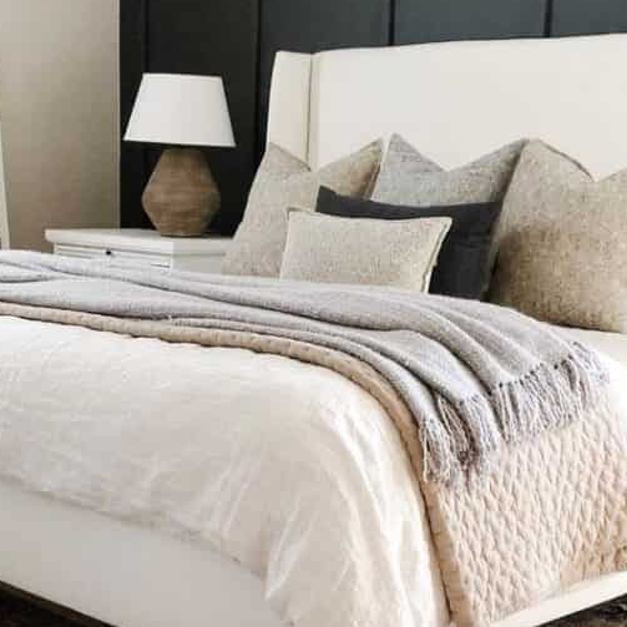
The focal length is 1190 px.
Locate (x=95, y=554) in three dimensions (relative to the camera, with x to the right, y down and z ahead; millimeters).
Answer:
(-410, 452, 2234)

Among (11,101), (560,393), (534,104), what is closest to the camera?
(560,393)

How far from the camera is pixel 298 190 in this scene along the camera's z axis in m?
3.65

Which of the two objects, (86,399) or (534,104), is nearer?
(86,399)

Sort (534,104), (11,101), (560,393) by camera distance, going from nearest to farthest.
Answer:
(560,393) < (534,104) < (11,101)

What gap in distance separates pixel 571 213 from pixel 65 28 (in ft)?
9.10

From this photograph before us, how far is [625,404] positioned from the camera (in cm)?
243

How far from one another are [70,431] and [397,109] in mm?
2255

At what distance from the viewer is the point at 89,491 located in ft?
7.13

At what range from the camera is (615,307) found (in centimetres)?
298

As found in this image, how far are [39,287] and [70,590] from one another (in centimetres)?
78

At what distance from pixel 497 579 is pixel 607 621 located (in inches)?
31.6

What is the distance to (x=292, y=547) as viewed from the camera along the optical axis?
1874 millimetres

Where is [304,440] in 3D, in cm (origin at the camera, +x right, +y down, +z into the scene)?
(-1, 20, 190)

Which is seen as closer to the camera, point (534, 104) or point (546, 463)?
point (546, 463)

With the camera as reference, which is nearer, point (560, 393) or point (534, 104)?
point (560, 393)

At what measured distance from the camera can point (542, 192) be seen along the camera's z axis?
319 centimetres

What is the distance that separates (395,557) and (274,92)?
2746mm

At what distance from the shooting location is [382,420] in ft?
6.53

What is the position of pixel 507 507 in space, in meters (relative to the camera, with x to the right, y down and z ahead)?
(0.34, 0.34, 2.12)

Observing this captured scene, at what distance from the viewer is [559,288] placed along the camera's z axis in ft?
10.0

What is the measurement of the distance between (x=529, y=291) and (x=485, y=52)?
3.69 ft

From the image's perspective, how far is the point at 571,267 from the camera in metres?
3.04
